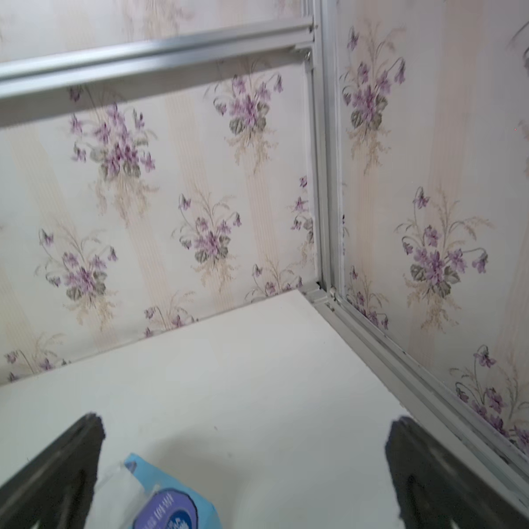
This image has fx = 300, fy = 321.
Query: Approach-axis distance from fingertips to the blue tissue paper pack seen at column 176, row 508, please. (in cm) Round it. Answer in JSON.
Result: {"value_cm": 6}
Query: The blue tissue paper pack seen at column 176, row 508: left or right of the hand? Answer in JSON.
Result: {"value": "left"}
